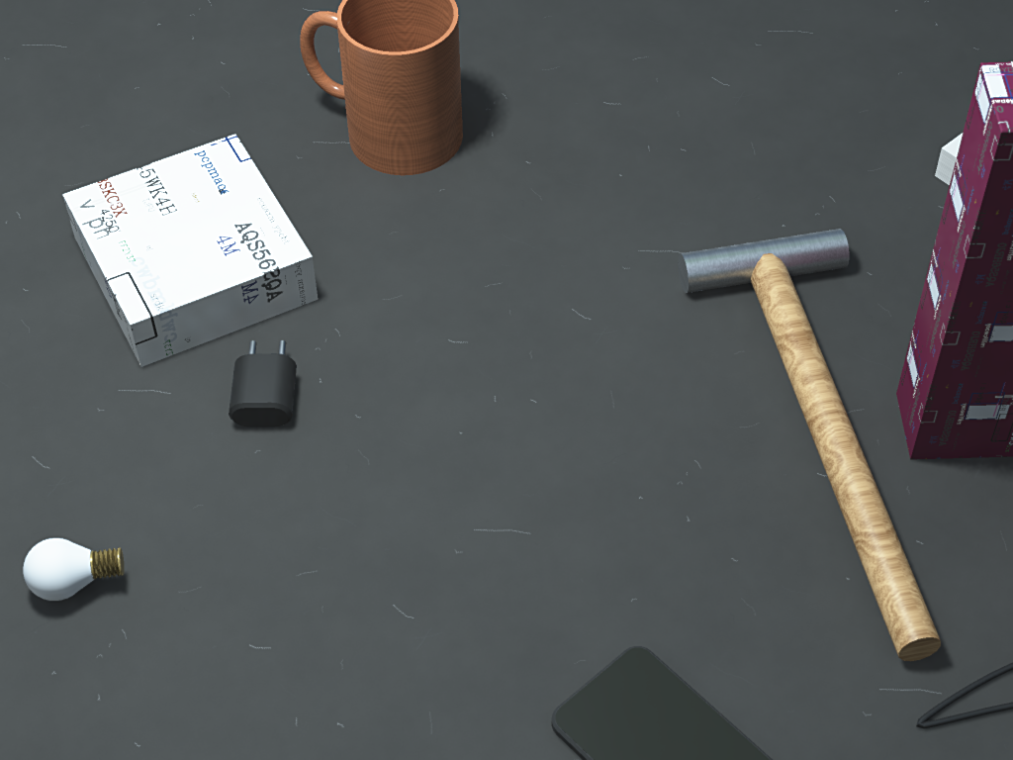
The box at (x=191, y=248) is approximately 128 mm in width.
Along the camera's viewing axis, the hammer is 1092 mm out.
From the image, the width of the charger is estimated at 38 mm.
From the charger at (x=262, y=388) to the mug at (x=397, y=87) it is 233 mm.
